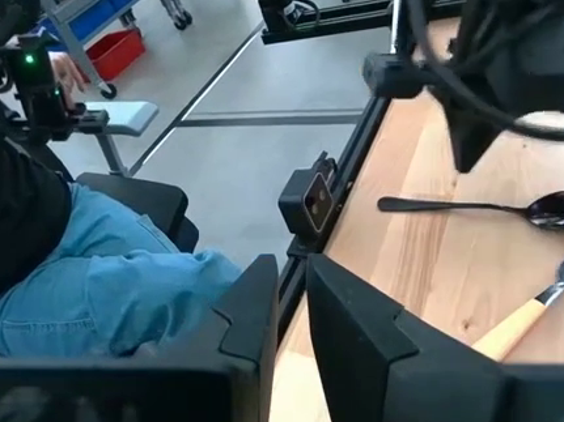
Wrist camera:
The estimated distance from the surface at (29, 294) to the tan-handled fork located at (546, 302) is 49.7 centimeters.
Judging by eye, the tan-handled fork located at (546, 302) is 29.7 centimeters from the camera.
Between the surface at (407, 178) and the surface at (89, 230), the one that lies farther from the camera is the surface at (89, 230).
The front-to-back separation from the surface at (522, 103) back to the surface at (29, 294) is 19.7 centimeters.
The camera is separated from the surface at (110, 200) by 60.8 centimeters.
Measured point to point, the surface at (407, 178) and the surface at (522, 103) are 15.4 centimeters apart.
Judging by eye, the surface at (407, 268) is 34.6 centimeters from the camera.
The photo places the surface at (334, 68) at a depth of 221.7 centimeters.
